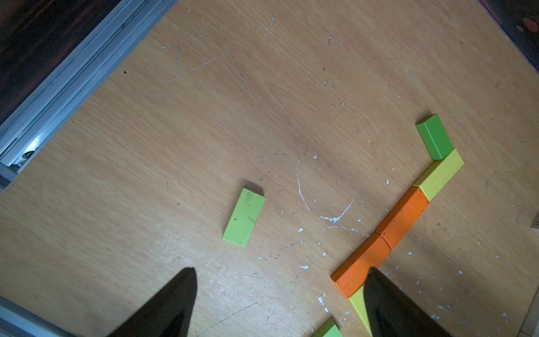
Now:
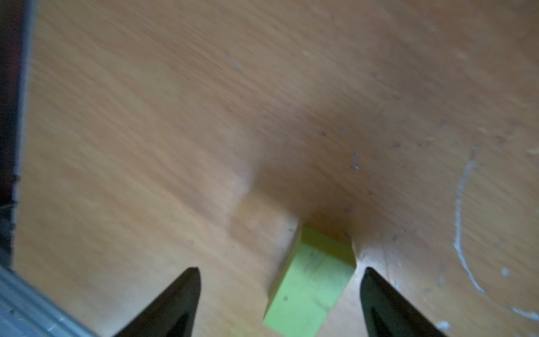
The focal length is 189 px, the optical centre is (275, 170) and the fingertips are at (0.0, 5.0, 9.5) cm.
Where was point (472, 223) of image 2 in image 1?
[302, 182]
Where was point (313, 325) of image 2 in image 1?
[247, 232]
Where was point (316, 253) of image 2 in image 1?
[250, 192]
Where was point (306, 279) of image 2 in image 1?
[245, 206]
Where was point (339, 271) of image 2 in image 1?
[259, 200]
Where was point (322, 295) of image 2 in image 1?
[251, 214]
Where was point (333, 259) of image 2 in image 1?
[256, 194]
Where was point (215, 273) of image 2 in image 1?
[190, 222]
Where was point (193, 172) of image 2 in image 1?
[187, 161]
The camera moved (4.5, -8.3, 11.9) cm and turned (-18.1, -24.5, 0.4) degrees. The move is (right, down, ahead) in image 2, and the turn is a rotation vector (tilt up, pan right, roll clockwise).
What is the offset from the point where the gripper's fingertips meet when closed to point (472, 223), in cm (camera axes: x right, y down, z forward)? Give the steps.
In image 1: (302, 182)
Lens distortion: small
With the camera's turn undone = (302, 182) rotated by (18.1, 24.5, -0.4) degrees = (399, 116)
Shift in y = 116 - 223 = -107 px
Pixels from centre = 116 - 170 = -54 px
Depth = (focal length * move down - pixels from centre * move ahead) / shift = (189 * (-8.3) - (-54) * 11.9) / (-107) = (-1568.7 - (-642.6)) / (-107) = -926.1 / (-107) = 8.7 cm
Right of the camera = (x - centre x) * depth / focal length = (472 - 275) * 8.7 / 189 = 9.1 cm
Down from the camera = (y - centre y) * depth / focal length = (223 - 170) * 8.7 / 189 = 2.4 cm
From the fingertips = (right, down, depth) - fingertips = (9.1, 2.4, 8.7) - (0.0, 5.0, 9.5) = (9.1, -2.6, -0.8) cm
Would the fingertips close on that exact spot? no
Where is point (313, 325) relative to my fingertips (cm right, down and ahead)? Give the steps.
In image 1: (247, 232)
Lens distortion: small
With the camera's turn undone = (247, 232) rotated by (18.1, 24.5, -0.4) degrees = (330, 170)
Shift in y = 170 - 325 = -155 px
Pixels from centre = 170 - 170 = 0 px
Depth = (focal length * move down - pixels from centre * move ahead) / shift = (189 * (-8.3) - 0 * 11.9) / (-155) = (-1568.7 - 0) / (-155) = -1568.7 / (-155) = 10.1 cm
Right of the camera ~ 2.0 cm
Down from the camera ~ 7.7 cm
From the fingertips = (right, down, depth) - fingertips = (2.0, 7.7, 10.1) - (0.0, 5.0, 9.5) = (2.0, 2.7, 0.6) cm
Would the fingertips close on that exact spot? no
